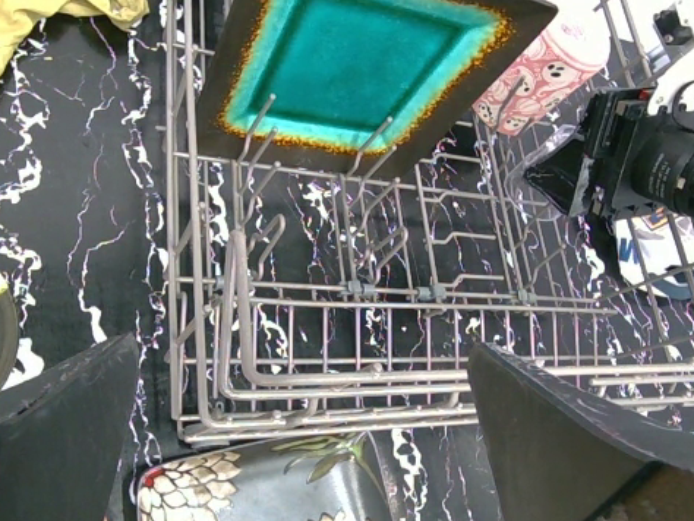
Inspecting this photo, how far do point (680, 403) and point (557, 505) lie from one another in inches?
16.08

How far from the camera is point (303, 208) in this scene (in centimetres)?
54.2

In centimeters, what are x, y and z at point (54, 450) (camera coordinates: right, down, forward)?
(-5.2, 3.4, 9.6)

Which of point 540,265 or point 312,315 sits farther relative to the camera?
point 540,265

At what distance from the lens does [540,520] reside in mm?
106

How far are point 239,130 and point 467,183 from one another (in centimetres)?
29.2

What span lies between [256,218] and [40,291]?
191mm

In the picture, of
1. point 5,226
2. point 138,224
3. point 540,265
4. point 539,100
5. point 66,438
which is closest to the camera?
point 66,438

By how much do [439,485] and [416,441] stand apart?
43mm

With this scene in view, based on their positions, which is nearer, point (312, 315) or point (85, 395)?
point (85, 395)

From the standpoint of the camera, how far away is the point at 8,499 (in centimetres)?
8.1

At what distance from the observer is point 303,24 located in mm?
375

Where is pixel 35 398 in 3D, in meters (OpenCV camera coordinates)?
(-0.053, 0.024, 0.093)

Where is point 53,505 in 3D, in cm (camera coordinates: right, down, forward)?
(-5.2, 4.3, 9.6)

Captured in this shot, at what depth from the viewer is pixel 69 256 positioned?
1.420 ft

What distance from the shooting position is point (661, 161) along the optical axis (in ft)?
1.354

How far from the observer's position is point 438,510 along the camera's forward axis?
19.36 inches

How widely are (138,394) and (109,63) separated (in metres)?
0.298

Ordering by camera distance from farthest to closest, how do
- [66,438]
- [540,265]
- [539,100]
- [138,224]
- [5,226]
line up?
[540,265]
[539,100]
[138,224]
[5,226]
[66,438]

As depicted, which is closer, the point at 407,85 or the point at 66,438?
the point at 66,438

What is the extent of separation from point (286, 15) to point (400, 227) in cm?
25.6

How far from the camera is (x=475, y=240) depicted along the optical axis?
0.619 meters

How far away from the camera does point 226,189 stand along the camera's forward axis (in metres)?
0.514
